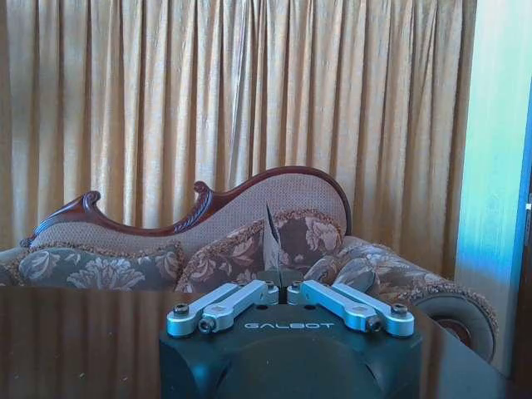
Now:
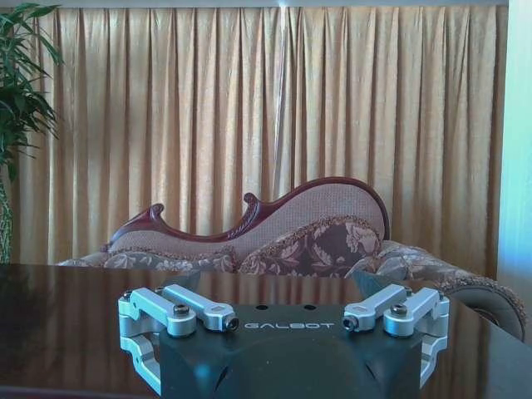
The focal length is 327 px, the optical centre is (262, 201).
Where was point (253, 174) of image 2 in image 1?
[207, 160]
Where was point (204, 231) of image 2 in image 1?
[151, 224]
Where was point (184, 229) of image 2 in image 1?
[127, 221]
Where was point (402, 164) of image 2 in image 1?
[365, 155]
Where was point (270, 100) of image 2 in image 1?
[228, 79]
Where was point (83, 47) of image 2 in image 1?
[4, 1]
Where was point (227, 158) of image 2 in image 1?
[178, 142]
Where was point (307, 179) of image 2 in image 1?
[266, 168]
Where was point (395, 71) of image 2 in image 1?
[361, 56]
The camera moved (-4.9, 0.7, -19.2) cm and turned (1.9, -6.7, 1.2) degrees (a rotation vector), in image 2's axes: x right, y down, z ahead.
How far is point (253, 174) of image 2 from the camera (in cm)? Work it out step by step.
In image 1: (207, 160)
Lens distortion: small
Without the rotation = (207, 160) rotated by (-1.9, 6.7, -1.2) degrees = (245, 172)
Disparity in x = 245 - 253 = -8 px, too small to triangulate
Depth by eye ~ 242.0 cm
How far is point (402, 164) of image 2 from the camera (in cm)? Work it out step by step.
In image 1: (365, 155)
Lens distortion: small
Without the rotation = (365, 155) rotated by (-1.9, 6.7, -1.2) degrees = (407, 162)
Disparity in x = 407 - 402 = 5 px, too small to triangulate
Depth by eye ~ 242.0 cm
